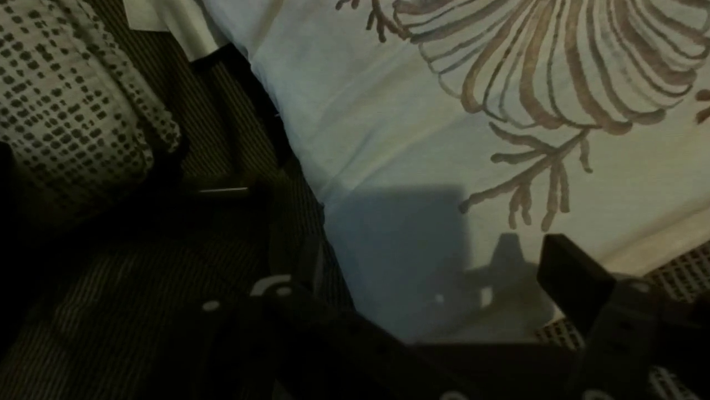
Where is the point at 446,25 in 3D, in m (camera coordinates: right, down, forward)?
(0.047, -0.093, 0.214)

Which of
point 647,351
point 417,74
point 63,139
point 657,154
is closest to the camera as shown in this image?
point 647,351

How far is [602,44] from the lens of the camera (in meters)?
0.19

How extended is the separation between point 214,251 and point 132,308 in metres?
0.08

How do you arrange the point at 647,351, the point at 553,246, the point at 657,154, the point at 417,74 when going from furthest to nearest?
the point at 417,74 > the point at 657,154 > the point at 553,246 > the point at 647,351

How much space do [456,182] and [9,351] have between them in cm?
32.3

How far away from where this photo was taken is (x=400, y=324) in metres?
0.20

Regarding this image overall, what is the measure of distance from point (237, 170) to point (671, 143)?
382 millimetres

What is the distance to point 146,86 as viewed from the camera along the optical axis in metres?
0.36

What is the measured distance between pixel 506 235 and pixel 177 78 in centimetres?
34.8

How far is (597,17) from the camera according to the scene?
0.19 m

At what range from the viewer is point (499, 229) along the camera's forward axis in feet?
0.62

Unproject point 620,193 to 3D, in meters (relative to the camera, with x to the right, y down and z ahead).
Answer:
(0.118, -0.004, 0.182)

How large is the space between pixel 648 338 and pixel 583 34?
158 millimetres

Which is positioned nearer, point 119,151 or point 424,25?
point 424,25

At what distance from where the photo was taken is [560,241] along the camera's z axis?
0.486 ft

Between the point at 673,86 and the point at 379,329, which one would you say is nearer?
the point at 379,329

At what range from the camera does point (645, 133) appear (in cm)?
18.2

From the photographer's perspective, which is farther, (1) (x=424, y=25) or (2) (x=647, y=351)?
(1) (x=424, y=25)

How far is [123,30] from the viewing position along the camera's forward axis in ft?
1.23

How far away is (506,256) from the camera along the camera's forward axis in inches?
7.40

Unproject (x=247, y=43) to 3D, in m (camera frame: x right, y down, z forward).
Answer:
(-0.076, -0.111, 0.284)

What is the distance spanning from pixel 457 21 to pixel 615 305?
0.536 ft
